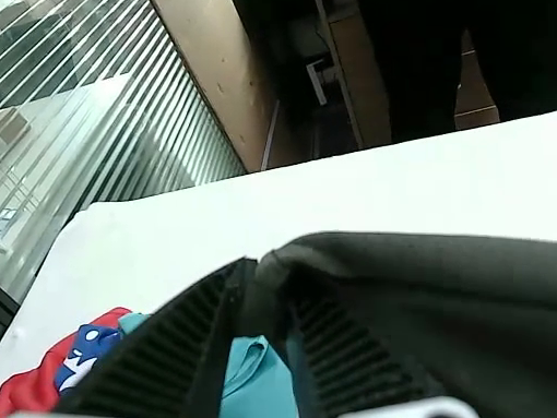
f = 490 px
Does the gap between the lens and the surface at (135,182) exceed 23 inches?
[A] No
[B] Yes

[B] Yes

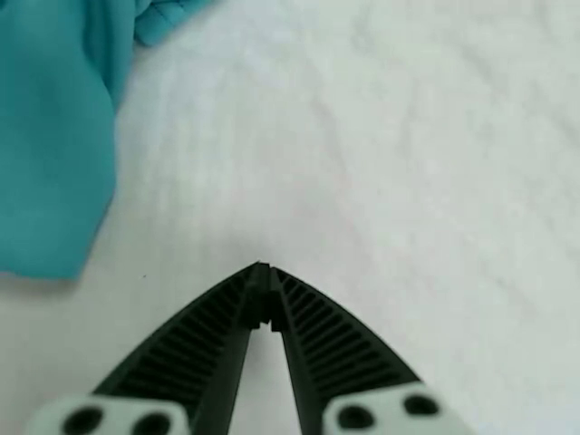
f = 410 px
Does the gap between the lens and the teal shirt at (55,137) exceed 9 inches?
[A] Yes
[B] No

[B] No

